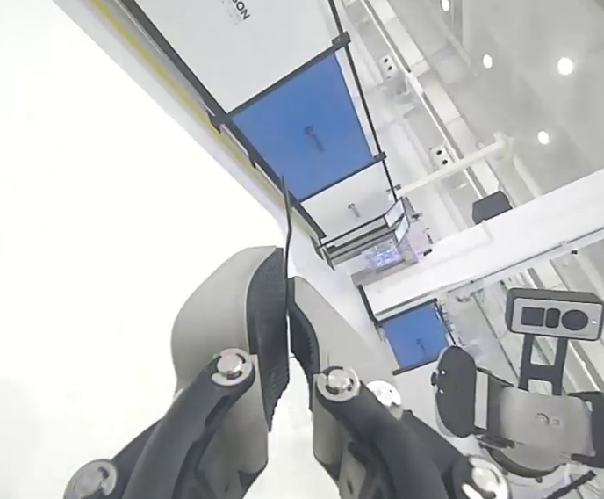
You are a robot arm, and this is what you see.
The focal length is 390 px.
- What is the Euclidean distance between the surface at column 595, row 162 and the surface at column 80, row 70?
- Roughly 167.0 in
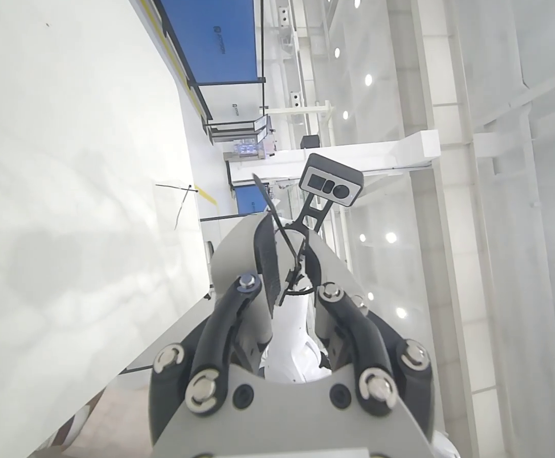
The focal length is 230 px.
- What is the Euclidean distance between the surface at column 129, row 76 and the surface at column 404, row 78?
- Roughly 140.7 in
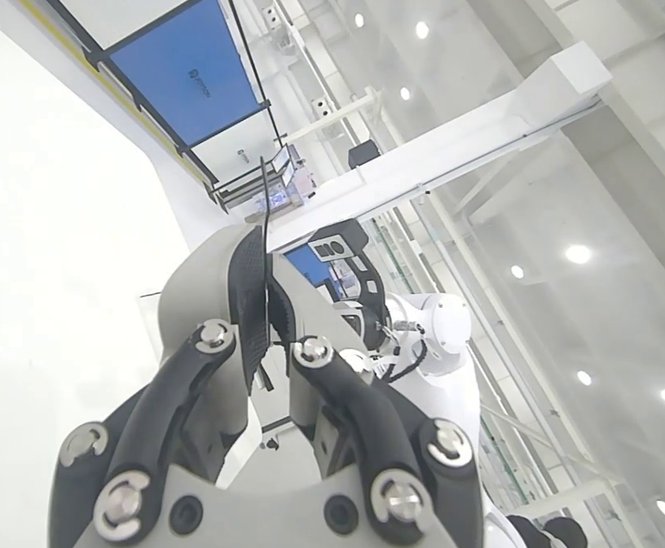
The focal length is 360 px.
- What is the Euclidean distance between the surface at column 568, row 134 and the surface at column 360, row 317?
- Roughly 128.3 in
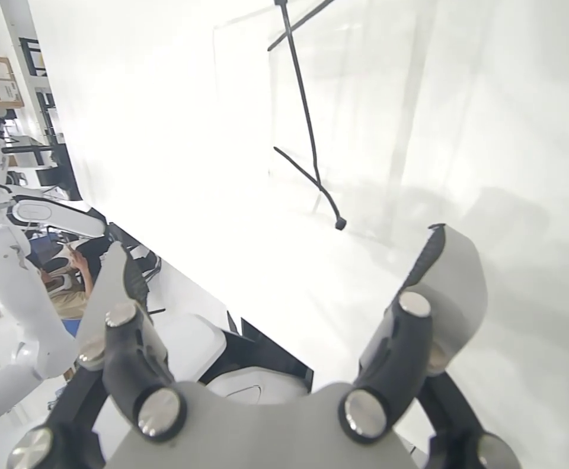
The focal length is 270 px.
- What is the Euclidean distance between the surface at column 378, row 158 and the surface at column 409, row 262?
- Roughly 2.4 in
